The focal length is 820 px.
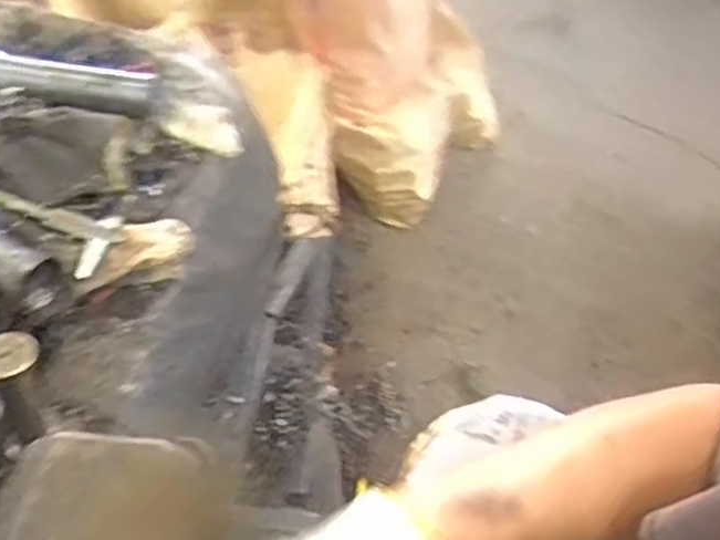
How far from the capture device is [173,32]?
182.7cm

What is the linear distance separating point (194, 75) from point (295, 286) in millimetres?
333

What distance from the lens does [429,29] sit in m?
2.081

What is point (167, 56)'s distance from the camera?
102.7 centimetres

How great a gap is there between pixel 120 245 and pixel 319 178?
780 mm

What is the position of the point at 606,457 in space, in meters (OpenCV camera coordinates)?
(0.118, 0.090, 0.396)

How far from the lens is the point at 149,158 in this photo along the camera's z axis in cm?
84.2

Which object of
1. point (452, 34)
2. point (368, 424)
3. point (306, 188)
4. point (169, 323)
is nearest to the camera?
point (169, 323)

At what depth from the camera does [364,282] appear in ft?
6.099

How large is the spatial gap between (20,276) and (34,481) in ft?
0.798

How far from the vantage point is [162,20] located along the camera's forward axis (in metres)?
1.818

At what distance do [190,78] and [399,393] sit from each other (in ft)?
3.154

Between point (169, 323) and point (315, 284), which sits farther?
point (315, 284)

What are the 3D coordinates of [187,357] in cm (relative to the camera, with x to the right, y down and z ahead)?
(-16.7, 8.5, 78.4)

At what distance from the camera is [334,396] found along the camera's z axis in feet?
5.642

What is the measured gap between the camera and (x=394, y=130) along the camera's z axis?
2.126 metres

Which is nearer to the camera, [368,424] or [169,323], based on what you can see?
[169,323]

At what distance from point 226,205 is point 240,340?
0.149 metres

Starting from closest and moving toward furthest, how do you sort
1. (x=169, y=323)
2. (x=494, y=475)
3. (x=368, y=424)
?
(x=169, y=323) < (x=494, y=475) < (x=368, y=424)

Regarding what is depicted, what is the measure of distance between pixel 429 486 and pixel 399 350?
750 mm

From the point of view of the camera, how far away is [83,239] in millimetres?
737

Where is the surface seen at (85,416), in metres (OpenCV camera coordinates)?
(-0.232, 0.124, 0.682)

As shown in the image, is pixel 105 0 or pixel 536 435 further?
pixel 105 0
